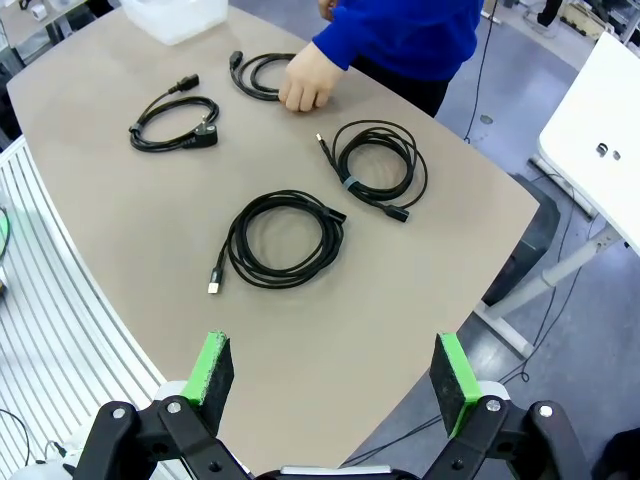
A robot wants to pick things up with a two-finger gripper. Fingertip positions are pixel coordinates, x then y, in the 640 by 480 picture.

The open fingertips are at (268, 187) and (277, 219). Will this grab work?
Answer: Yes

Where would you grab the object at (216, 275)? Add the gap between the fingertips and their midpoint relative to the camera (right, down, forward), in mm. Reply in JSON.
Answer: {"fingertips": [[259, 188], [265, 225]], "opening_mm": 62, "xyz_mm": [-84, -58, 507]}

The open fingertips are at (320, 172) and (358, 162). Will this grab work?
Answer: Yes

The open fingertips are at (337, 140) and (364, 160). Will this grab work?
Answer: Yes

